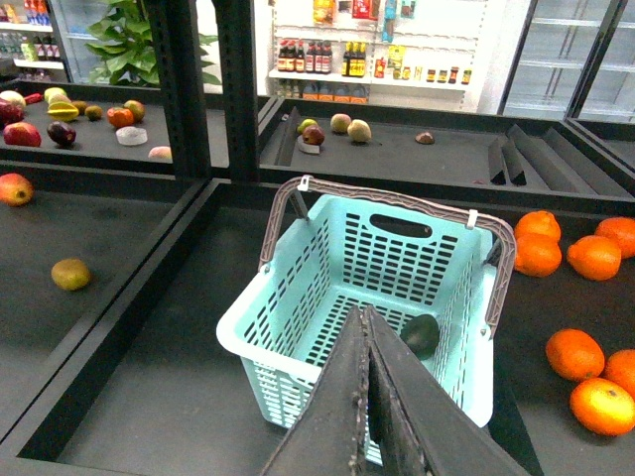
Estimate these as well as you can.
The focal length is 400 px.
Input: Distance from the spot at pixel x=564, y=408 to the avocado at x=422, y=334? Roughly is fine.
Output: 22 cm
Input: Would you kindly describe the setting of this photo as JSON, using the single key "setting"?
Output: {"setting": "grocery store"}
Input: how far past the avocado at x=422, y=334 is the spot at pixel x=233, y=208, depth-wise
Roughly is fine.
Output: 42 cm
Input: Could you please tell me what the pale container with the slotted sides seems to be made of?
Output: It seems to be made of plastic.
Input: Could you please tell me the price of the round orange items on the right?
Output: I'm afraid I can't tell their price from the photo.
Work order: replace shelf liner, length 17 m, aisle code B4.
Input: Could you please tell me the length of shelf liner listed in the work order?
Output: 17 m
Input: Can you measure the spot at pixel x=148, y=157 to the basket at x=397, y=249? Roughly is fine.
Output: 97 cm
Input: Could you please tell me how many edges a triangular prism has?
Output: Nine edges
